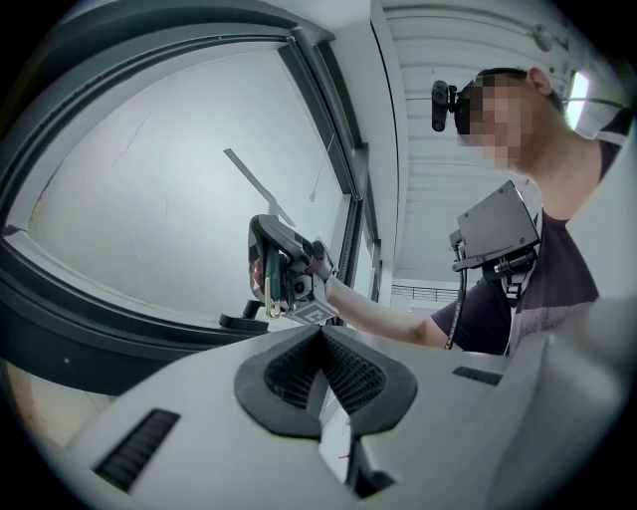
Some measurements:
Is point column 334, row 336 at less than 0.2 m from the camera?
Yep

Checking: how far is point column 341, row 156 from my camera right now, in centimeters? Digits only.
59.4

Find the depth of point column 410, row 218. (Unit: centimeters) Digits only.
216.9

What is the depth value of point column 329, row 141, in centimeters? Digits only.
57.3

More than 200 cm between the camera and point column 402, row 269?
Yep

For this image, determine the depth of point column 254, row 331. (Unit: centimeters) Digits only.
26.6

